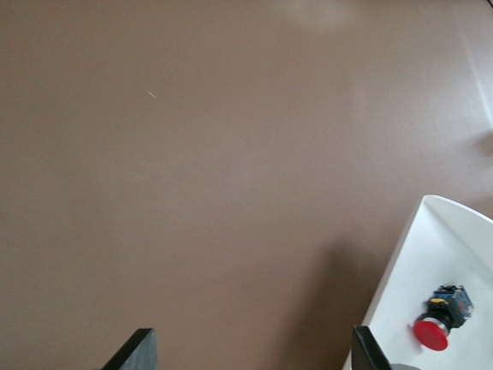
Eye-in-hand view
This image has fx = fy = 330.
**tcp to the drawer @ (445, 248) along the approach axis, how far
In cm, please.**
Estimated 25.5 cm.

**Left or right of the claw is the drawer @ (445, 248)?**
My answer: right.

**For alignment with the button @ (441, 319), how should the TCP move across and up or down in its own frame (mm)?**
Move the gripper 193 mm right and 77 mm down.

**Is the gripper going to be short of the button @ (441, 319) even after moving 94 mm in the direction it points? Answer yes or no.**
yes

